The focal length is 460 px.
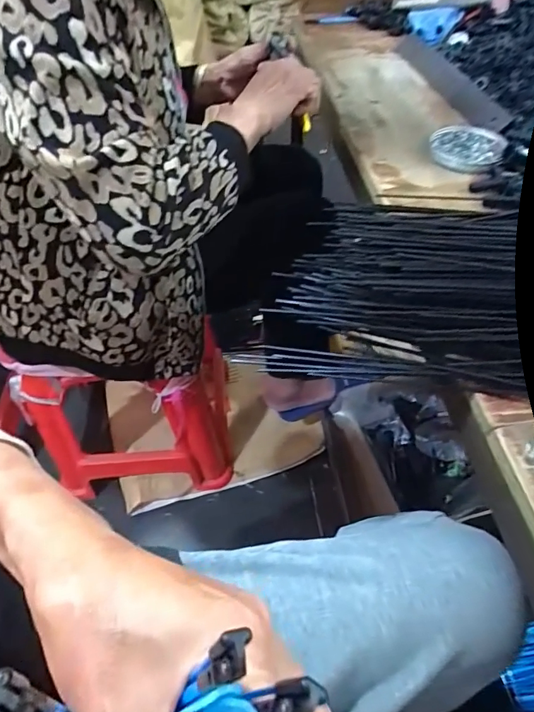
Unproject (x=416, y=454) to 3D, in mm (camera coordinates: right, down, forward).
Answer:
(294, 194, 900)

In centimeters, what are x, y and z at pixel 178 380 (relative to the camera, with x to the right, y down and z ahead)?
(-15.6, 4.4, 81.2)

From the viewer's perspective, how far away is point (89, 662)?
158 millimetres

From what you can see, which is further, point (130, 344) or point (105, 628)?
point (130, 344)

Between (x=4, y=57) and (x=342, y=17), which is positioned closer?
(x=4, y=57)

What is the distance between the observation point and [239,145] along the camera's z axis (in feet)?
1.698

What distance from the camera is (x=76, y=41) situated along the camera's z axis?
1.222 feet

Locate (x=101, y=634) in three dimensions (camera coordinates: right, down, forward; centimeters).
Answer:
(-5.9, 9.9, 16.3)

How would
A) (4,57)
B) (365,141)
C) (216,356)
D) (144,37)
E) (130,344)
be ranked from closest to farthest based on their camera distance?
(4,57) → (144,37) → (365,141) → (130,344) → (216,356)

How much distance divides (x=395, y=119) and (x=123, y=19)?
0.366 meters

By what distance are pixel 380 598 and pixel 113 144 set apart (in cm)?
41.7

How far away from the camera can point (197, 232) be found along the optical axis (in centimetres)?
47.8

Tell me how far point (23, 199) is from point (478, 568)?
56.2 centimetres

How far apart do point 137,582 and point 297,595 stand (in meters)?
0.201

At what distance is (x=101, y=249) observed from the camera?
44.1cm

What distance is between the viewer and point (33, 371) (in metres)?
0.748

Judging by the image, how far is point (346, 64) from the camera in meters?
0.759

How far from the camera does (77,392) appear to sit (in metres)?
1.188

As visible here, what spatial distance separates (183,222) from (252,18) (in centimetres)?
186.9

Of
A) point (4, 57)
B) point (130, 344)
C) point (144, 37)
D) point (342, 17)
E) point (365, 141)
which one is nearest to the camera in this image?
point (4, 57)

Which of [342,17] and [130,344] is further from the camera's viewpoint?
[342,17]

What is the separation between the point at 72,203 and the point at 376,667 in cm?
44.2

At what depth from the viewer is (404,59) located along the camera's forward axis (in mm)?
754
